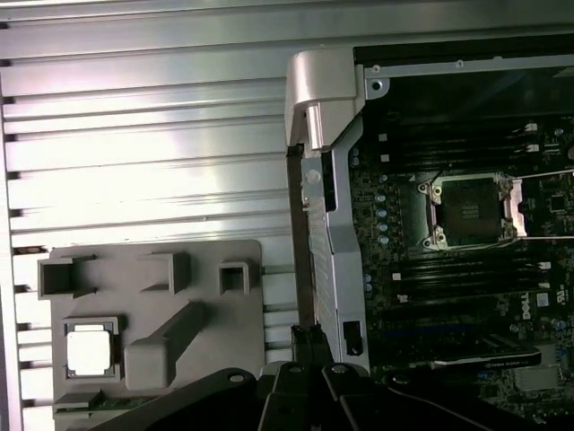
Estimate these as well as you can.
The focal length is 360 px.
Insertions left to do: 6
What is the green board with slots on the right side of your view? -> A computer motherboard
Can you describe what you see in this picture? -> A gripper is at the bottom of the view, above a ridged metal surface holding a grey fixture with a square silver chip on the left and an open computer chassis with a Dell motherboard on the right.
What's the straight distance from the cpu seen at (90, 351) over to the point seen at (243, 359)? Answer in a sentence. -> It's about 0.152 m.
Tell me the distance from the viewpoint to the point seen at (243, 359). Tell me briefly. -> 0.365 m, roughly.
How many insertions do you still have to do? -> I have 6 insertions left to do.
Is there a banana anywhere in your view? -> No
